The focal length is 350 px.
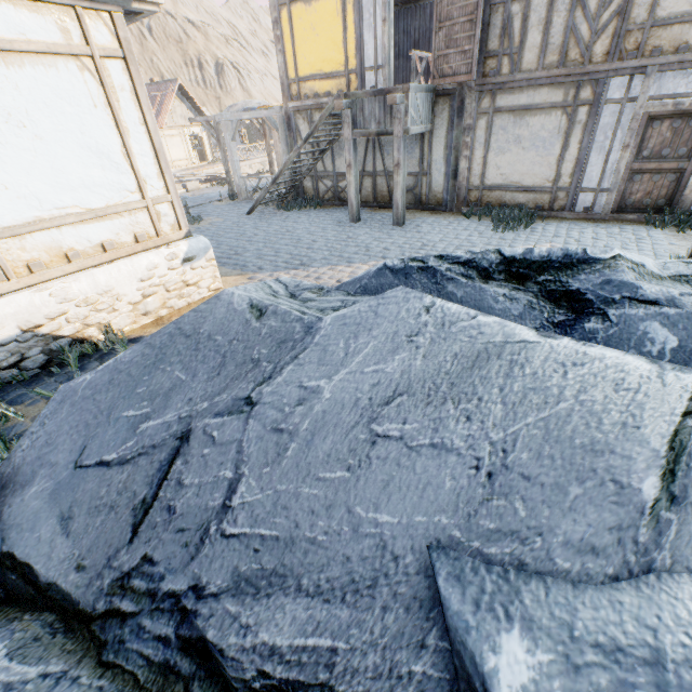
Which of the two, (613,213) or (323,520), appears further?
(613,213)

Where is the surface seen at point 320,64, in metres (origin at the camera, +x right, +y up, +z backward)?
(-0.74, 8.20, -10.08)

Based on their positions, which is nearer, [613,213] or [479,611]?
[479,611]

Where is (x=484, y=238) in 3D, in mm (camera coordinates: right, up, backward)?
(3198, 2477, -7965)

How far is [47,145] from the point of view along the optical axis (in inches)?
169

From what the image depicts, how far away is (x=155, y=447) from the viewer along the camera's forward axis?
7.12 ft

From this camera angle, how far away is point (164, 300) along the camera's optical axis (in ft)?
18.8

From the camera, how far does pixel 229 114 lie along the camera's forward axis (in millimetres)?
12945

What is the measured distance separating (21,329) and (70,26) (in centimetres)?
372

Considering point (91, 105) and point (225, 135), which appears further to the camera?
point (225, 135)

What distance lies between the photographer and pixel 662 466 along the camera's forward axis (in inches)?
60.4

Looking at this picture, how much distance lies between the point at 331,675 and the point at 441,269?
8.19ft

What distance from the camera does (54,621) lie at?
6.66 ft

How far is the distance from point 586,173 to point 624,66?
1.99 m

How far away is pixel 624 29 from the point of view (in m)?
6.85

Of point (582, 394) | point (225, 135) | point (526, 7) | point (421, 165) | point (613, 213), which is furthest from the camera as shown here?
point (225, 135)

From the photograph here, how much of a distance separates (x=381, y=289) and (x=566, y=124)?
847 centimetres

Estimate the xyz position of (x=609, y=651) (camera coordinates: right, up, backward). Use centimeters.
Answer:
(96, -112, -127)

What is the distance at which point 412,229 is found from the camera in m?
8.98

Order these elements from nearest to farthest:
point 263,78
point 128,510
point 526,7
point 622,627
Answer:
point 622,627
point 128,510
point 526,7
point 263,78

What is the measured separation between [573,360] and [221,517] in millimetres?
1997

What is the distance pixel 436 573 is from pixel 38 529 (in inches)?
95.5

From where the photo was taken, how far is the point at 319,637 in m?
1.55
